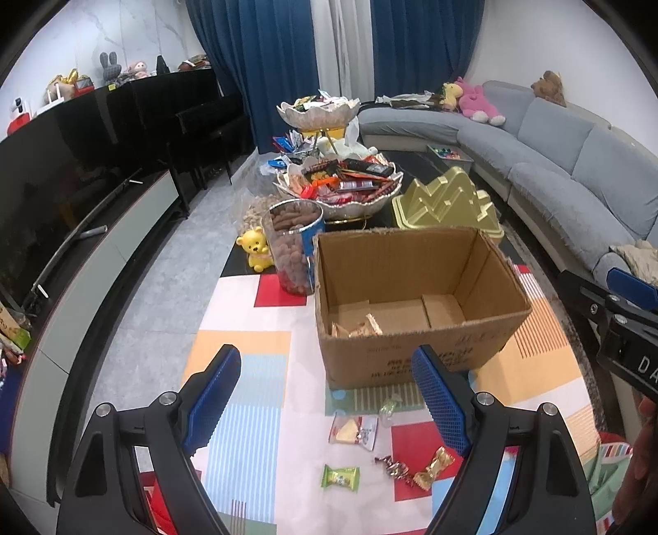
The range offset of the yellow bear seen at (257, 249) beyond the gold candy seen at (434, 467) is 24.5 centimeters.
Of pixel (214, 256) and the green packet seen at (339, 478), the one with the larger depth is pixel (214, 256).
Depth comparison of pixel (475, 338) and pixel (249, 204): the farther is pixel (249, 204).
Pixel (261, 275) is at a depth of 49.1 centimeters.
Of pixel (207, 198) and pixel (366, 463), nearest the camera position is pixel (366, 463).
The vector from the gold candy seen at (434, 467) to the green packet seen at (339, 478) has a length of 11.5 centimeters.
